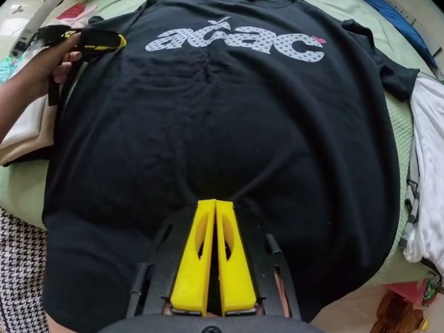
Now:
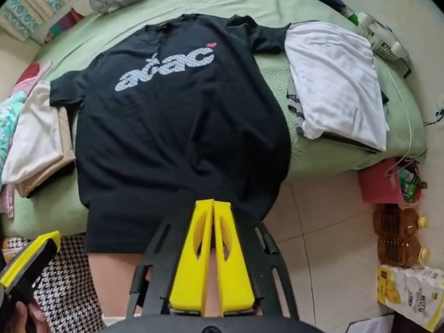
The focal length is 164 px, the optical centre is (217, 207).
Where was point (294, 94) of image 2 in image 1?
[416, 182]
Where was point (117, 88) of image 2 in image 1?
[148, 47]
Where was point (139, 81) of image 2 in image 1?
[186, 44]
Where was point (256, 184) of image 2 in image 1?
[312, 299]
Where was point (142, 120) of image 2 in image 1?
[165, 114]
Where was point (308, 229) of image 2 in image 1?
hidden
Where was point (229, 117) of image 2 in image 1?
[333, 184]
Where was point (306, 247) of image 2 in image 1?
hidden
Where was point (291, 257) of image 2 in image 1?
hidden
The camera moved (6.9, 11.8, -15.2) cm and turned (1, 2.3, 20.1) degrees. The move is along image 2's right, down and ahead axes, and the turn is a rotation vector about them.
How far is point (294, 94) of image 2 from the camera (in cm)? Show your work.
Same point in image 1: (416, 182)
Lens distortion: too large to triangulate
Estimated depth ≈ 27.8 cm
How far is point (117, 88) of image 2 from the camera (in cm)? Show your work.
Same point in image 1: (148, 47)
Lens distortion: too large to triangulate
Estimated depth ≈ 32.7 cm
